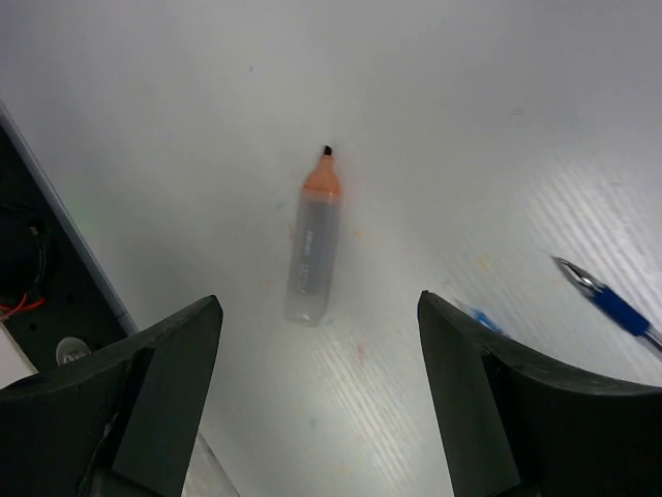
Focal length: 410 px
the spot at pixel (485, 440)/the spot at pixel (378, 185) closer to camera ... the spot at pixel (485, 440)
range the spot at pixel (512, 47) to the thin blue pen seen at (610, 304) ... 5.5 inches
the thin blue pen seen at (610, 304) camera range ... 8.1 inches
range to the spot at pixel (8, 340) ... 11.7 inches
